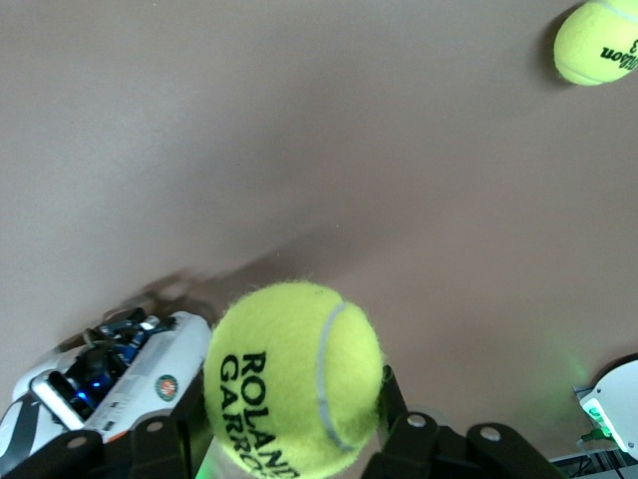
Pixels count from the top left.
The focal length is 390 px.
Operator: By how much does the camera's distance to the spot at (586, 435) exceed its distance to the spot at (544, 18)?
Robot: About 32.2 cm.
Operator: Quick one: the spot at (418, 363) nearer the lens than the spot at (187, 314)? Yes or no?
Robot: No.
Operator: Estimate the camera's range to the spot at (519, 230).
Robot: About 45.5 cm.
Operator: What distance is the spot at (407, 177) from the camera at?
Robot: About 42.9 cm.
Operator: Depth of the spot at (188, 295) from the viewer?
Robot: About 54.9 cm.
